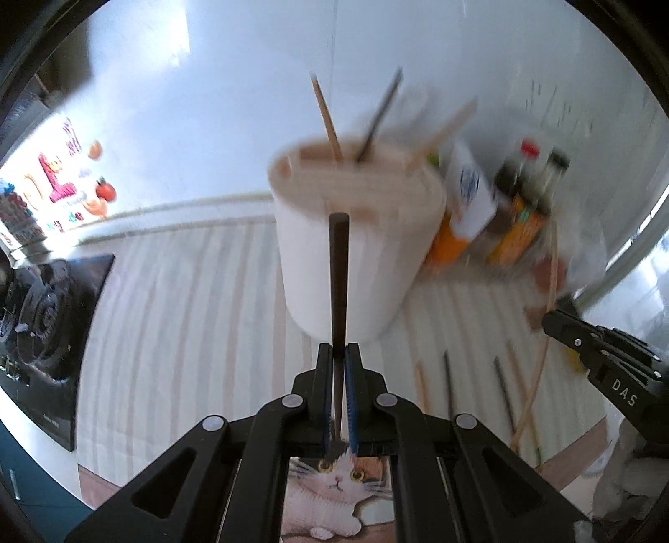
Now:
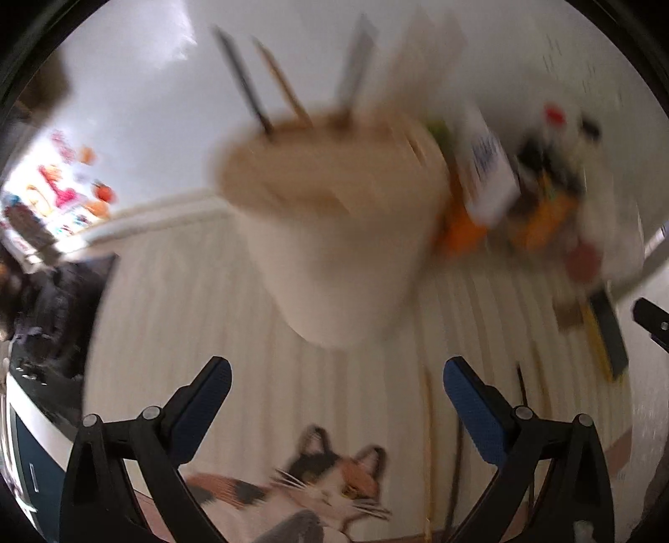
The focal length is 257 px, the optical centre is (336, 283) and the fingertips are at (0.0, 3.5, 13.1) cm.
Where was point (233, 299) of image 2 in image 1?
[239, 301]
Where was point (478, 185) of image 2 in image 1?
[461, 207]
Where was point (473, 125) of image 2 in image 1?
[462, 158]
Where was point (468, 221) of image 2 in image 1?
[450, 238]
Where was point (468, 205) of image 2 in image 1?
[452, 224]
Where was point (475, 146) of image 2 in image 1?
[463, 176]
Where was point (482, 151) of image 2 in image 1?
[468, 180]
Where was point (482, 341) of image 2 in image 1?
[465, 339]
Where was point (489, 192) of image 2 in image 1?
[471, 214]
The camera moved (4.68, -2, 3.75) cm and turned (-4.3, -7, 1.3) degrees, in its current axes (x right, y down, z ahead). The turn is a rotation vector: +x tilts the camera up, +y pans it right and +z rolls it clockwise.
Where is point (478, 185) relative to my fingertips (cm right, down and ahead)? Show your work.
In image 1: (461, 207)
Lens distortion: too large to triangulate
Depth by eye ≈ 21.0 cm
Right of the camera ≈ 13.9 cm
Down from the camera ≈ -9.6 cm
From the fingertips = (right, down, depth) − fingertips = (13.9, -9.6, 21.0) − (0.0, 3.5, 13.1) = (13.9, -13.1, 7.9) cm
If I closed now, would that point be between the fingertips? no
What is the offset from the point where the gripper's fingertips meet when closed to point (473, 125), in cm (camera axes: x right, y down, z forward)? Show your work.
In image 1: (462, 158)
Lens distortion: too large to triangulate
Depth by eye ≈ 19.4 cm
Right of the camera ≈ 13.9 cm
Down from the camera ≈ -15.9 cm
From the fingertips = (right, down, depth) − fingertips = (13.9, -15.9, 19.4) − (0.0, 3.5, 13.1) = (13.9, -19.4, 6.3) cm
If I closed now, would that point be between the fingertips? no
